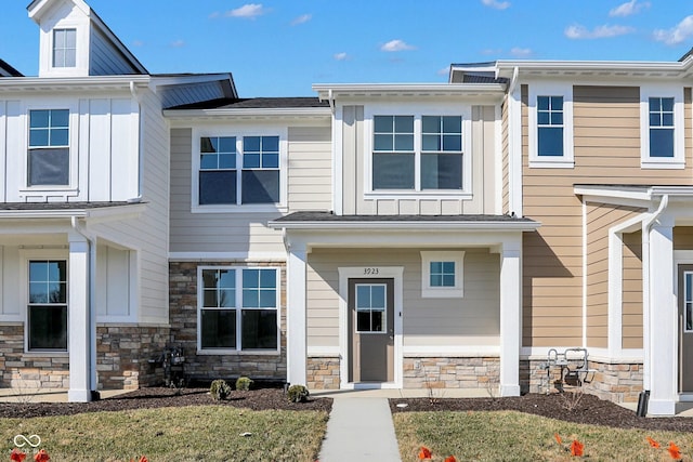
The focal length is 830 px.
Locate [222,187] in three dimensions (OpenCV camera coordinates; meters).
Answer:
(-2.30, -0.80, 15.40)

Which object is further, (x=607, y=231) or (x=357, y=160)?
(x=357, y=160)

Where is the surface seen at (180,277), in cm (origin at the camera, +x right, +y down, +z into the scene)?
(-308, 86, 1538)

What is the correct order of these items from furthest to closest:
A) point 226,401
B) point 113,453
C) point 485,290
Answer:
1. point 485,290
2. point 226,401
3. point 113,453

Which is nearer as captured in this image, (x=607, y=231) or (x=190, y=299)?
(x=607, y=231)

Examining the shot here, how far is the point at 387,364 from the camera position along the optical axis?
1441 cm

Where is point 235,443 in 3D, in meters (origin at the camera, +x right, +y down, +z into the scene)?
(-1.20, 2.30, 8.98)

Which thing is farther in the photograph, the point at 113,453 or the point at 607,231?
the point at 607,231

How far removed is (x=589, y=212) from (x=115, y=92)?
8086mm

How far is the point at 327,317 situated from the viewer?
1448 centimetres

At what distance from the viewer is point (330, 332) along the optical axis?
569 inches

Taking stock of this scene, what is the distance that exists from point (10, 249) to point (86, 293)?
3.32 metres

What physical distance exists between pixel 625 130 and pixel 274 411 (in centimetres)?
724

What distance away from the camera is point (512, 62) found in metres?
13.1

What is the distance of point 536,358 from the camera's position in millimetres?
13219

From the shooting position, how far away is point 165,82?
49.7 feet

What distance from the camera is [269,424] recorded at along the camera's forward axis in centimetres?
998

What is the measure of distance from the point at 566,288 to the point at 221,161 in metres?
6.61

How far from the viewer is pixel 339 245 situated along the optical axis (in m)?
13.4

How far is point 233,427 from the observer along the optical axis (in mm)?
9766

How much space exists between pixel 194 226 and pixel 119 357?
289cm

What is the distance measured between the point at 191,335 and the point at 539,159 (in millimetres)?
6994

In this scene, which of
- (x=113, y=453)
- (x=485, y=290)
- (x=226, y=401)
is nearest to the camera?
(x=113, y=453)
